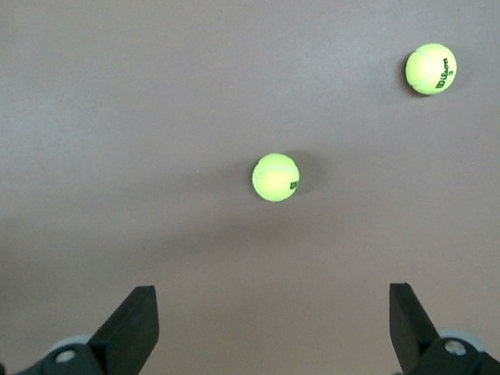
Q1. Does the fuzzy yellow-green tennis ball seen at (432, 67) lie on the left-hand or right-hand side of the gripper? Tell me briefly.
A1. right

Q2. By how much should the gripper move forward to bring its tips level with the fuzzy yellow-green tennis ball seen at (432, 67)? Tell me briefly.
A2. That'd be 0.380 m.

